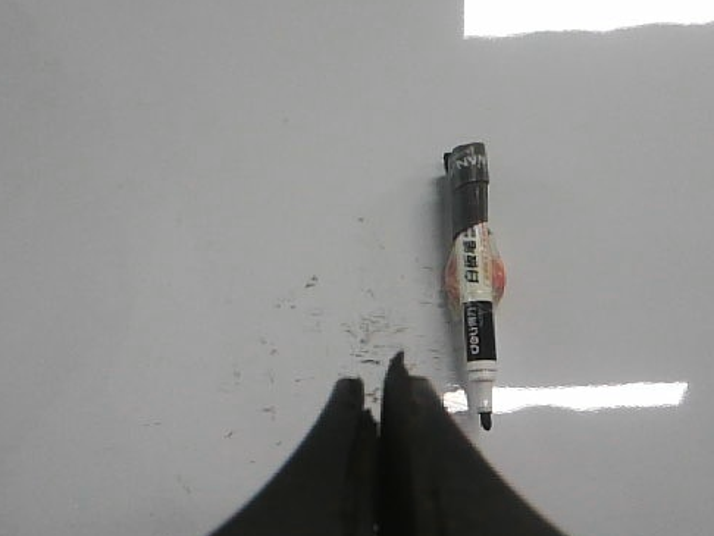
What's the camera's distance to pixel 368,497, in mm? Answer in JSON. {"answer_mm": 90}
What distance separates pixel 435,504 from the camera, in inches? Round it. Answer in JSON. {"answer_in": 3}
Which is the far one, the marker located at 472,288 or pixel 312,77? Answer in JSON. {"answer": "pixel 312,77"}
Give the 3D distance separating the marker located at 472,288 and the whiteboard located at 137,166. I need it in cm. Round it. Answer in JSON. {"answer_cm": 19}
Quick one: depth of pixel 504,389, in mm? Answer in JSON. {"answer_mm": 348}
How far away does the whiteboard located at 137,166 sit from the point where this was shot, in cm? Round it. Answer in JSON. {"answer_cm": 39}
